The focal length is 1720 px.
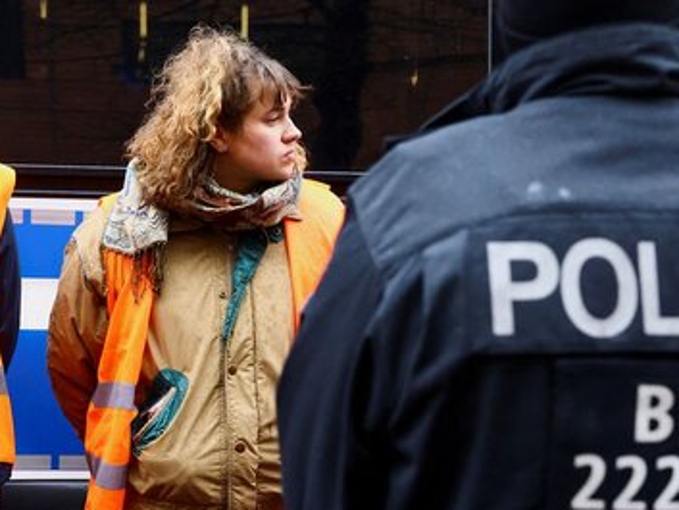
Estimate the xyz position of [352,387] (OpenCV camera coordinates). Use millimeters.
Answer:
(15, 146, 1893)

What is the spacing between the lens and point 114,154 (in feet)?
14.9

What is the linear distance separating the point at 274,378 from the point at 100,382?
36cm

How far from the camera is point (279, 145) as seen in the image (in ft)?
11.6

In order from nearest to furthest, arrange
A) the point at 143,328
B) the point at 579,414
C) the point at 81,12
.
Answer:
1. the point at 579,414
2. the point at 143,328
3. the point at 81,12

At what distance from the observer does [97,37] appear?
447cm

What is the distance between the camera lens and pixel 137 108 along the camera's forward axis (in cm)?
450

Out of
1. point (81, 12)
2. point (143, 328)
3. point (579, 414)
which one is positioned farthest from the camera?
point (81, 12)

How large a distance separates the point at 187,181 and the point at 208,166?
72 mm

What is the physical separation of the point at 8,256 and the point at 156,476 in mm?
641

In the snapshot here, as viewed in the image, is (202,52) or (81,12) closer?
(202,52)

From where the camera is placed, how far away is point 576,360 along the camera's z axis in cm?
185

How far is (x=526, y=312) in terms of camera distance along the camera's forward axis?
1.85 metres

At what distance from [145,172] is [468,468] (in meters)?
1.82

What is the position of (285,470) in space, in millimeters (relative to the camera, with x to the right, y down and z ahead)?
(-63, 254, 2030)

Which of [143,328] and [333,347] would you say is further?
[143,328]

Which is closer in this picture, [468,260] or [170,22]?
[468,260]

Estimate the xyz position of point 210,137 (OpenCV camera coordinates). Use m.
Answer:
(-0.26, -0.24, 3.49)

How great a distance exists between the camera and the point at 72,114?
14.8 ft

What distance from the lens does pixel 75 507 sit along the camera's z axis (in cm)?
451

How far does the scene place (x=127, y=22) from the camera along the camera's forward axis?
4.48 m

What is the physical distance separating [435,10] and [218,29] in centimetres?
57

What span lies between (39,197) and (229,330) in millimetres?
1255
